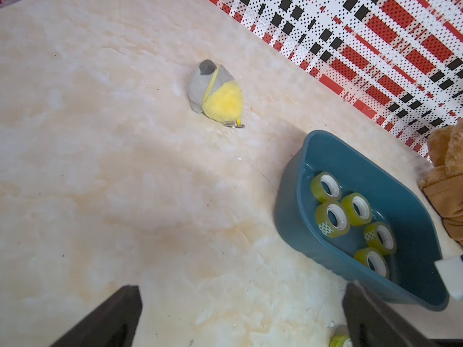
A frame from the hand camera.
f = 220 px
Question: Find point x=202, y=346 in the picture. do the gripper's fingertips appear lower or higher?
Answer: Higher

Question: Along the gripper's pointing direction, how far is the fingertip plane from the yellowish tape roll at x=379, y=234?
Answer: About 21.9 cm

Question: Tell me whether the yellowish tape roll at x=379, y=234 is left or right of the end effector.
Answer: Right

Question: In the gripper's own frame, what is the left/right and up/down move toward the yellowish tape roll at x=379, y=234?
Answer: Right by 22.8 cm / down by 16.4 cm

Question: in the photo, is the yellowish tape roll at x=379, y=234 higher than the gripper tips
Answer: Yes

